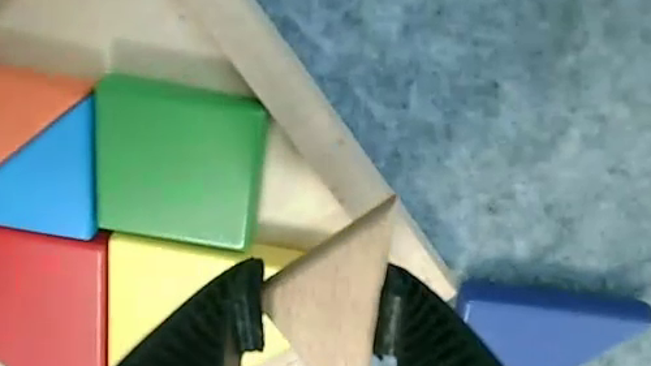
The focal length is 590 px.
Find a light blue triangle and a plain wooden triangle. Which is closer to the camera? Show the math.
Light blue triangle: at (37, 188), depth ≈ 13.2 cm
Plain wooden triangle: at (336, 296), depth ≈ 11.0 cm
Depths: 11.0 < 13.2
Closer to the camera: plain wooden triangle
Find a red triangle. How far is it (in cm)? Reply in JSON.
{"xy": [3, 288], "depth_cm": 14.3}
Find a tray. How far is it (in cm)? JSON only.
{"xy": [214, 13], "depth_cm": 11.7}
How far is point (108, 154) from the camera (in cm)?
12.8
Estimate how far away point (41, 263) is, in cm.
14.0
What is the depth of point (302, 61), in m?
0.128
